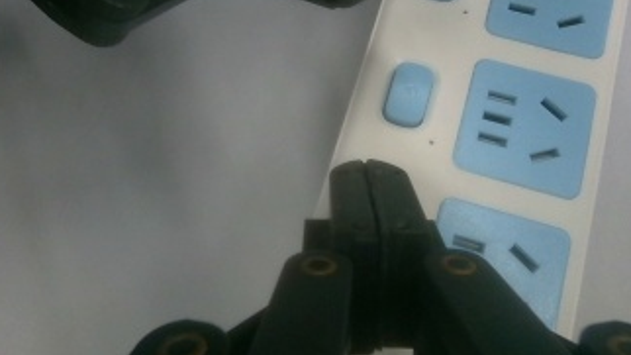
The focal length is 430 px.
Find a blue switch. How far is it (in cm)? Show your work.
Location: (412, 83)
Edges: (400, 126), (418, 66)
Apparent span = √((418 - 400)² + (126 - 66)²) = 63 px
Real span ≈ 1.8 cm
Distance = focal length · real span / apparent span = 430 · 1.8 / 63 = 12.3 cm
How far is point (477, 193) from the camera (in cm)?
11.2
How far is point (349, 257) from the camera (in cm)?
7.6
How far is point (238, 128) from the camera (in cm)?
15.0
